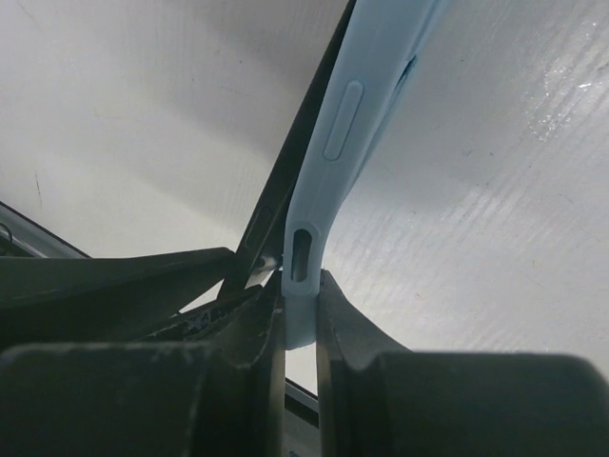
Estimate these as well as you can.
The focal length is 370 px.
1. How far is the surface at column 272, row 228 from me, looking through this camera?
Measured from the camera, the surface at column 272, row 228 is 0.116 metres away.
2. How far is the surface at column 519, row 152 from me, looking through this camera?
Measured from the camera, the surface at column 519, row 152 is 0.131 metres away.
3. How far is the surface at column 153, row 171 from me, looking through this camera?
Measured from the camera, the surface at column 153, row 171 is 0.213 metres away.
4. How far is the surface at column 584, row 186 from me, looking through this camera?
Measured from the camera, the surface at column 584, row 186 is 0.128 metres away.
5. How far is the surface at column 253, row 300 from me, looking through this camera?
Measured from the camera, the surface at column 253, row 300 is 0.108 metres away.
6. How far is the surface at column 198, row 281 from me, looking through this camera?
Measured from the camera, the surface at column 198, row 281 is 0.120 metres away.
